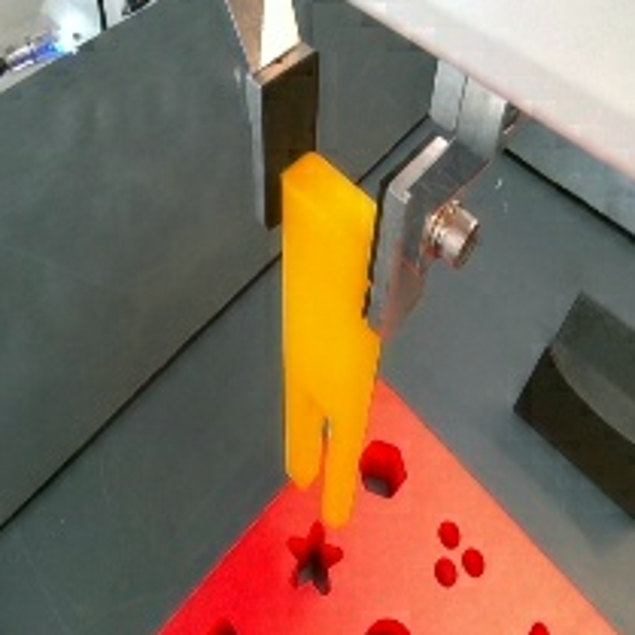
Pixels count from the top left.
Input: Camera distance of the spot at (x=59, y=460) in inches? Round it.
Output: 15 in
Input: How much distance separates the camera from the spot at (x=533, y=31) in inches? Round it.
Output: 3 in
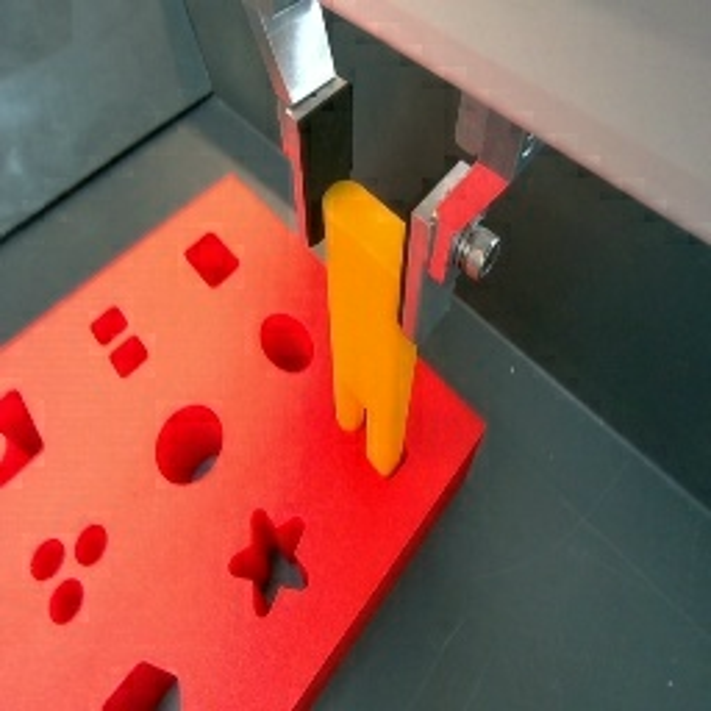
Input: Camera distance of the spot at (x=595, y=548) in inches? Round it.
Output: 10 in
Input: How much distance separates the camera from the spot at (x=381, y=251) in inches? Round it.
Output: 5 in
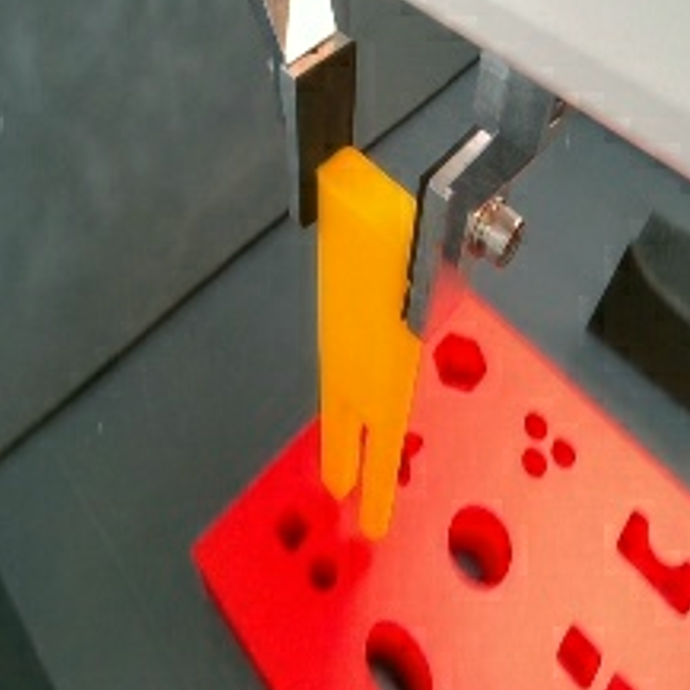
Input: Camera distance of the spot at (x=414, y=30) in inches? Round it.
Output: 21 in
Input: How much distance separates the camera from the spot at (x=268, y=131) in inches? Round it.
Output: 17 in
